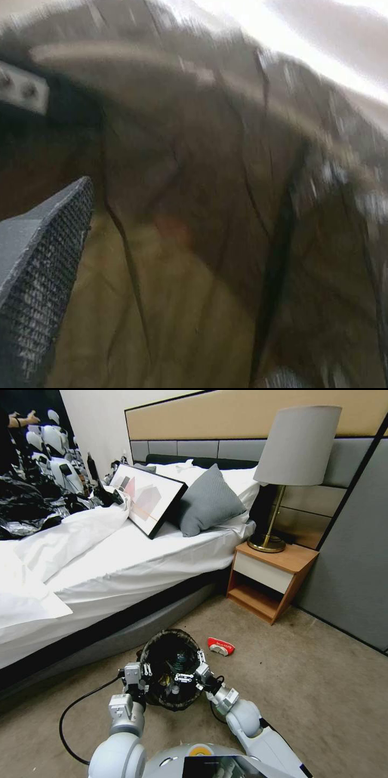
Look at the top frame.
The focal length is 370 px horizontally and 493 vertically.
**Question:** Can you tell how far the bedsheet located at (378, 34) is from the camera (cm)? Tell me briefly.
**Answer:** The camera is 36.3 cm from the bedsheet located at (378, 34).

**Question:** Can you tell how far the surface at (373, 88) is from the camera (cm)? Tell me briefly.
**Answer:** The camera is 37.4 cm from the surface at (373, 88).

**Question:** Can you tell how far the surface at (384, 51) is from the camera (cm)? Tell me briefly.
**Answer:** The camera is 36.5 cm from the surface at (384, 51).

**Question:** Can you tell how far the surface at (290, 33) is from the camera (cm)? Tell me briefly.
**Answer:** The camera is 37.7 cm from the surface at (290, 33).

**Question:** Can you tell how far the surface at (320, 5) is from the camera (cm)? Tell me briefly.
**Answer:** The camera is 36.9 cm from the surface at (320, 5).

**Question:** Can you tell how far the surface at (240, 17) is from the camera (cm)? Tell me briefly.
**Answer:** The camera is 38.1 cm from the surface at (240, 17).

